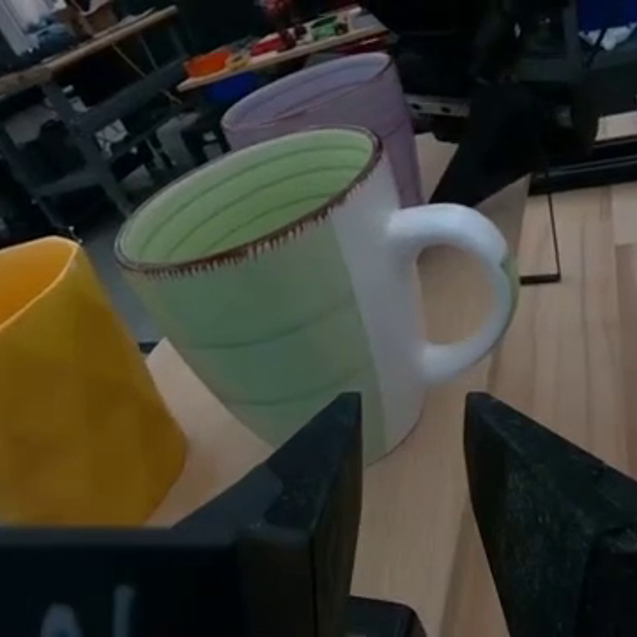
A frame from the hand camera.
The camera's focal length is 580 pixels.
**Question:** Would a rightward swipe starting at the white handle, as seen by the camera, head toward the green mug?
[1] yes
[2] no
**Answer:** [2] no

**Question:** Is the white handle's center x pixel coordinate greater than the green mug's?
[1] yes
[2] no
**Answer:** [1] yes

